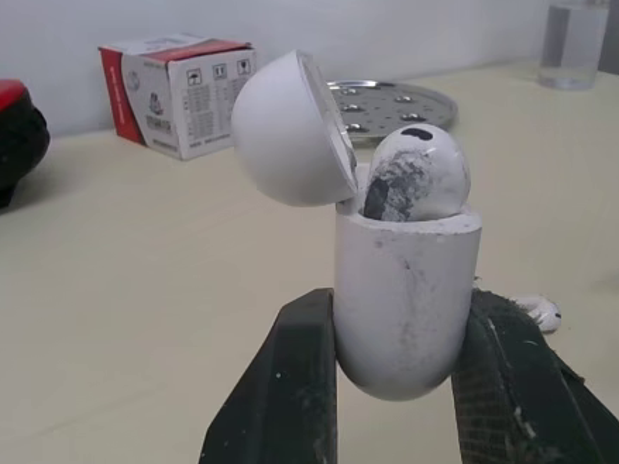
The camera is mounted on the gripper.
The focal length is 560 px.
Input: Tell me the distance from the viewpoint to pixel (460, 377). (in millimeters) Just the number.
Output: 80
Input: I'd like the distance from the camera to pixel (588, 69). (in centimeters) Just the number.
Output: 71.2
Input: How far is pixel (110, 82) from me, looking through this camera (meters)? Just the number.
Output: 0.557
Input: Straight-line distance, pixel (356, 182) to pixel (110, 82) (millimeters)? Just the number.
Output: 536
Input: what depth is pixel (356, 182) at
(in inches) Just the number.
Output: 3.1
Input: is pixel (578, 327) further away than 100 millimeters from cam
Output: Yes.
